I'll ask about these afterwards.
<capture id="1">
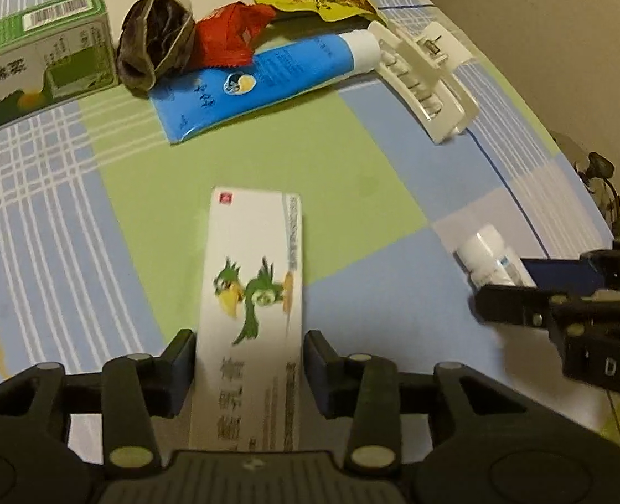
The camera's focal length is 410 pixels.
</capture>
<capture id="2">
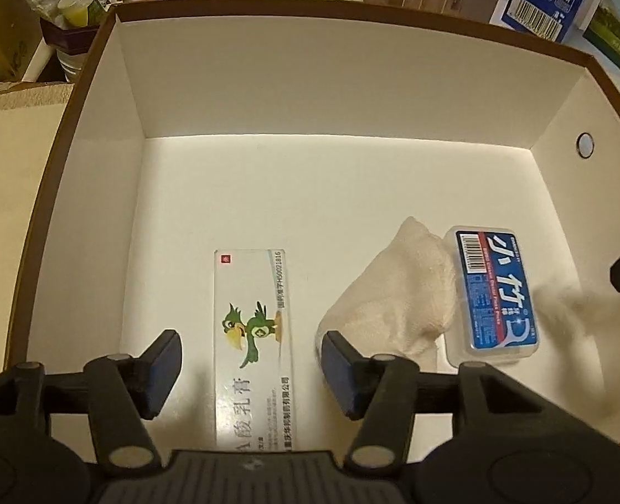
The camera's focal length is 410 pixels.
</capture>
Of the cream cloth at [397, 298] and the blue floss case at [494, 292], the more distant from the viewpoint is the blue floss case.
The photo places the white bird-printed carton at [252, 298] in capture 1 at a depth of 14 centimetres.
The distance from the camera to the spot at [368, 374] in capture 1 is 9 centimetres.
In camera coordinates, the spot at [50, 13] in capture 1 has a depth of 15 centimetres.
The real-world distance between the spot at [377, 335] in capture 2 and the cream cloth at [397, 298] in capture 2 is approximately 2 centimetres.
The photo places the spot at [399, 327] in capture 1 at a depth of 19 centimetres.
